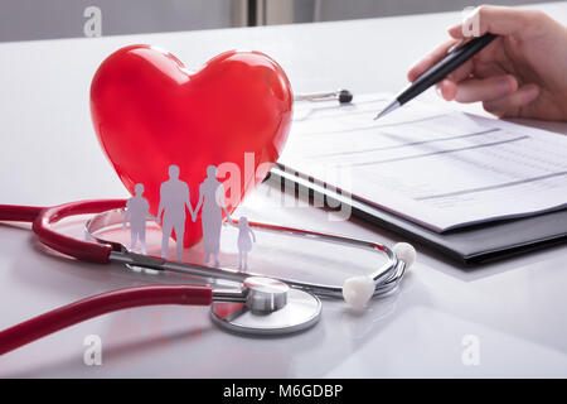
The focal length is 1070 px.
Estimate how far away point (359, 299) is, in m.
0.43
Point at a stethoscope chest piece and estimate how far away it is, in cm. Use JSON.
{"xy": [267, 309], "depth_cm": 42.1}
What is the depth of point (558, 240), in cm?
50.4
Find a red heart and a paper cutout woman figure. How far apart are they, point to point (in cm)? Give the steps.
Red heart: at (189, 121), depth ≈ 46.8 cm
Paper cutout woman figure: at (212, 212), depth ≈ 45.7 cm
Gap in the image plane ≈ 4.1 cm
Depth gap = 46.8 - 45.7 = 1.1 cm
Total distance = sqrt(gap in the image plane^2 + depth gap^2) = sqrt(4.1^2 + 1.1^2) = 4.2 cm
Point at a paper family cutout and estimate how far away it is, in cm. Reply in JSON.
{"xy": [178, 217], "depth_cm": 45.7}
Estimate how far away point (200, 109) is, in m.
0.47
